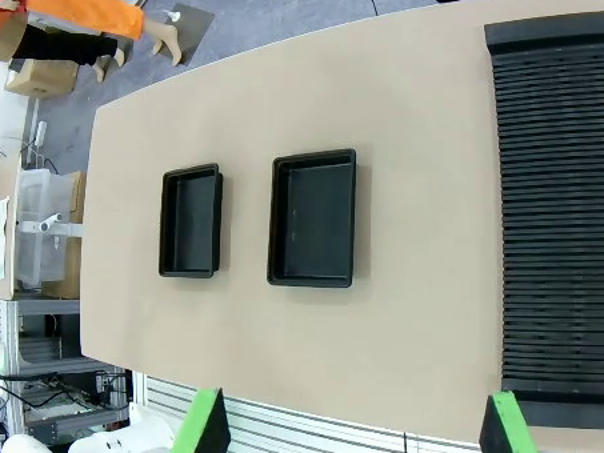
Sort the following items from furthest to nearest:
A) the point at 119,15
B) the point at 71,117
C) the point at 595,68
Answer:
the point at 71,117 → the point at 119,15 → the point at 595,68

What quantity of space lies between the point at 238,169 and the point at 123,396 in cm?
177.5

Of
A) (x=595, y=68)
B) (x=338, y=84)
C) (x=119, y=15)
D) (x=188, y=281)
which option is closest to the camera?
(x=595, y=68)

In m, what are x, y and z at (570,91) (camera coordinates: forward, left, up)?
(0.486, -0.311, 0.167)

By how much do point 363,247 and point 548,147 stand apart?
280 mm

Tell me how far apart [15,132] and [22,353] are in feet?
6.02

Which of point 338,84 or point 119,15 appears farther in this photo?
point 119,15

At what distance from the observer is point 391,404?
1.967 ft

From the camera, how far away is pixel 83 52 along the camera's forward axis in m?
2.38

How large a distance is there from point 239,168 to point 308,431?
0.49 meters

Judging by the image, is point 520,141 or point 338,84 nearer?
point 520,141

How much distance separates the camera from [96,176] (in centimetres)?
105.3

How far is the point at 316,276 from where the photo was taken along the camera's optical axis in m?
0.68

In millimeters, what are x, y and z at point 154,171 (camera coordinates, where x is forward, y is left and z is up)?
(925, 297, 114)

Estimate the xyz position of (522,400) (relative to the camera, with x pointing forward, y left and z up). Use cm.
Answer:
(46.3, -24.2, -19.1)

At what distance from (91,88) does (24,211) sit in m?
1.15

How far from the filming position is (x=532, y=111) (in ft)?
1.68

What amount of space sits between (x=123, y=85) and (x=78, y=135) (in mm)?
532

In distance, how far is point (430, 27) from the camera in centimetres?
62.2

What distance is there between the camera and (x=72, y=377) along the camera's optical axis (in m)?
2.22

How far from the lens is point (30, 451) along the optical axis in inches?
30.46

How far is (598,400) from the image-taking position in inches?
16.61

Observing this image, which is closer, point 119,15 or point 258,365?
point 258,365
